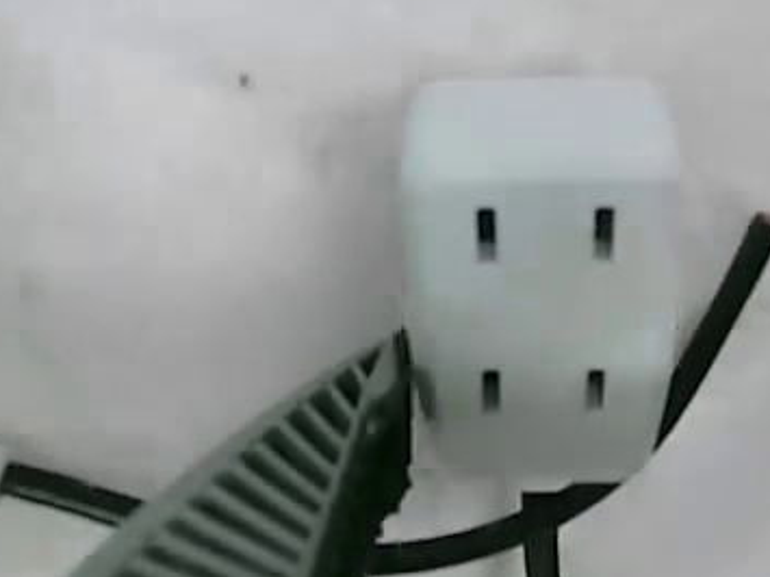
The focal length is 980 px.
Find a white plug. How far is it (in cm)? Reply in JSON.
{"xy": [541, 181], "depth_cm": 10.3}
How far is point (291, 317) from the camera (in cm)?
13.5
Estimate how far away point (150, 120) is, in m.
0.118
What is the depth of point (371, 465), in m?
0.109
